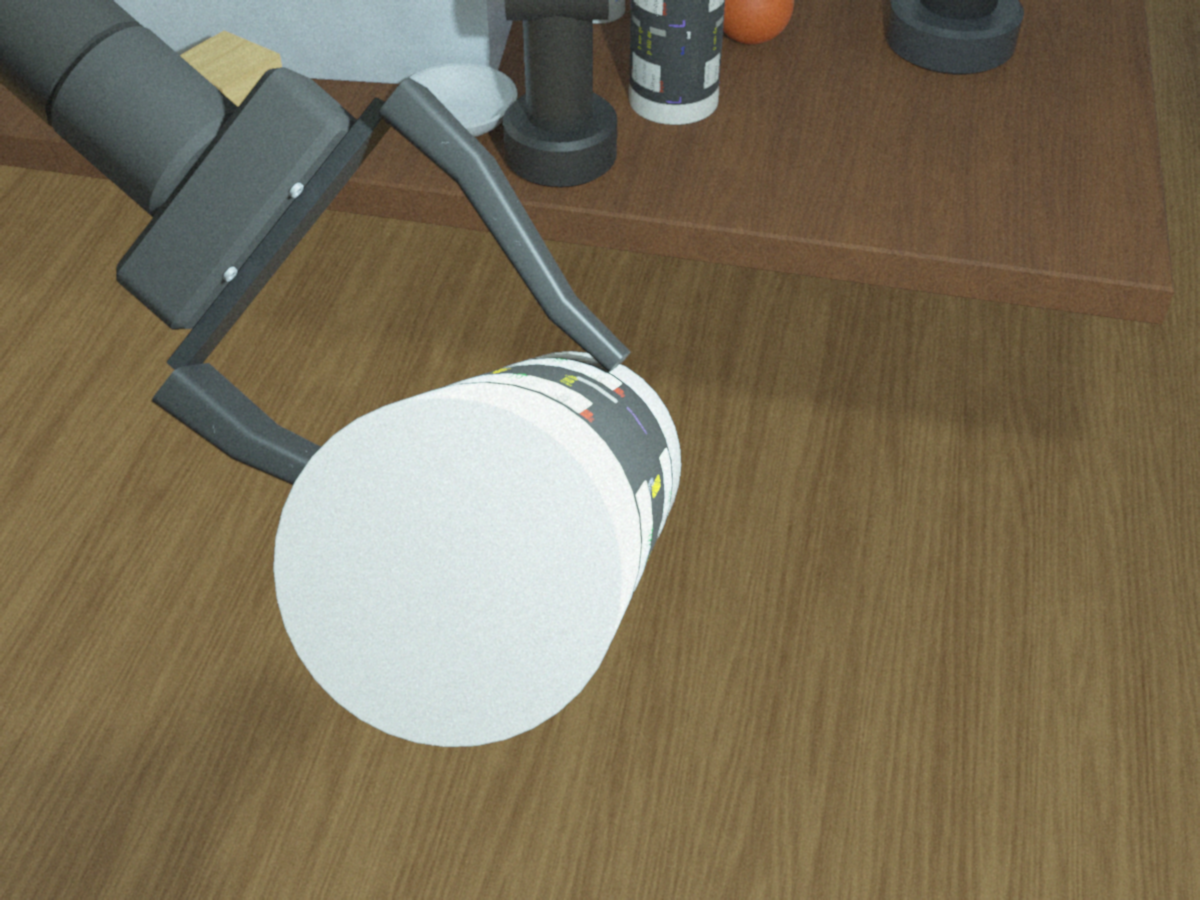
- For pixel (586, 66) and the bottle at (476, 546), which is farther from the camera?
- Pixel (586, 66).
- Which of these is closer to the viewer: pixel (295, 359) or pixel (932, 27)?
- Pixel (932, 27) is nearer the lens.
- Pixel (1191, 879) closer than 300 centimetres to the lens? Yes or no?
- Yes
